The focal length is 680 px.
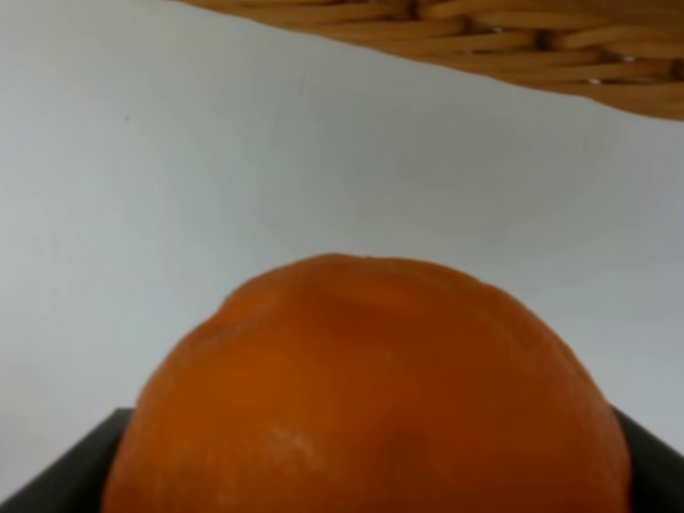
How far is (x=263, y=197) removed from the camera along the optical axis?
0.208 meters

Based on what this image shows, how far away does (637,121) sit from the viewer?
0.664 feet

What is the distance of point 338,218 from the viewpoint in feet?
0.684

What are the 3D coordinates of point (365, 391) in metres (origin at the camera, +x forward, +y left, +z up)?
(0.075, -0.003, -0.015)

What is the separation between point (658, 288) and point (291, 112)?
12.3 centimetres

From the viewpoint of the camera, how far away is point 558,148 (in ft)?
0.670

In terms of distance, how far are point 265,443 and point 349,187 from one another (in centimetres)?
13.9

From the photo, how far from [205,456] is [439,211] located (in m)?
0.143

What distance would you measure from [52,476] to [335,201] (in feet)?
0.412

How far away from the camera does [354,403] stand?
7.5cm

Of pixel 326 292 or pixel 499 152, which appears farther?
pixel 499 152

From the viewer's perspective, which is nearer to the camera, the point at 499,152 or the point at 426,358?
the point at 426,358

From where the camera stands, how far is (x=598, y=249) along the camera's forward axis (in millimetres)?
209

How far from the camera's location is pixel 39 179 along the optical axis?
8.21 inches

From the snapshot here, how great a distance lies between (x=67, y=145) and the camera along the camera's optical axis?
0.207 metres

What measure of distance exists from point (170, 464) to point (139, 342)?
0.473ft

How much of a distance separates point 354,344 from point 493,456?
0.064ft

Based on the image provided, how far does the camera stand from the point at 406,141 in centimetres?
20.4

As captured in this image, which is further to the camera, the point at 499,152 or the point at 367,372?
the point at 499,152

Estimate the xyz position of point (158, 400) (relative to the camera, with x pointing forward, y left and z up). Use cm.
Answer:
(8.5, 2.3, -1.8)

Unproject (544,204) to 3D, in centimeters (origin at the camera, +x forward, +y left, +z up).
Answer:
(20.7, -6.1, 1.6)
